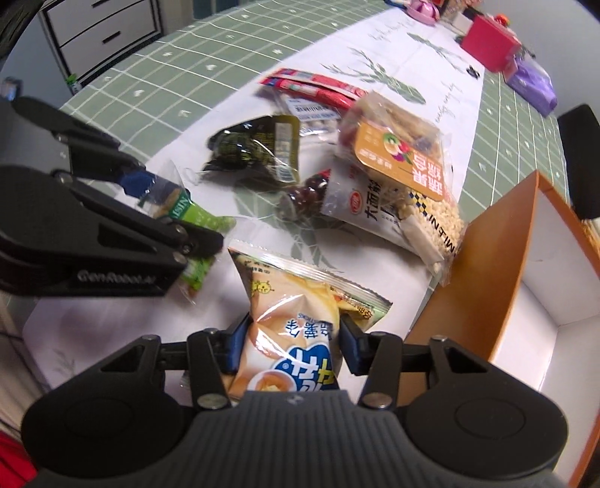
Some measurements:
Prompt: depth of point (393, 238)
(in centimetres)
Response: 23.0

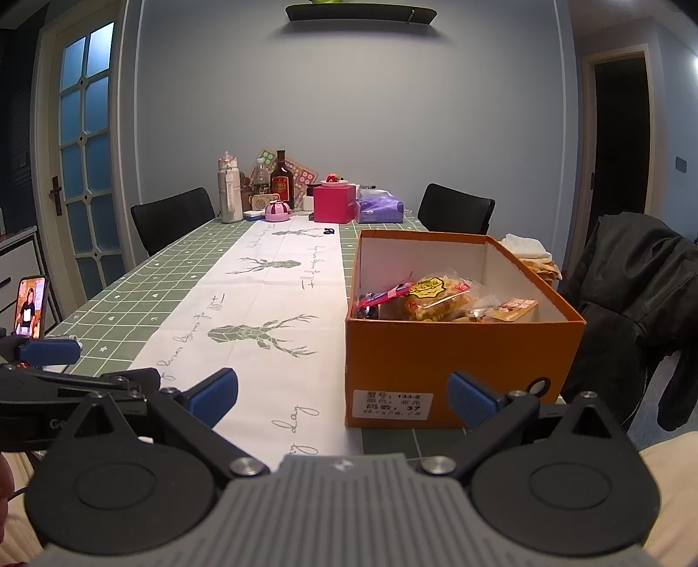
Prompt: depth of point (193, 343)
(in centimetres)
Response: 41.1

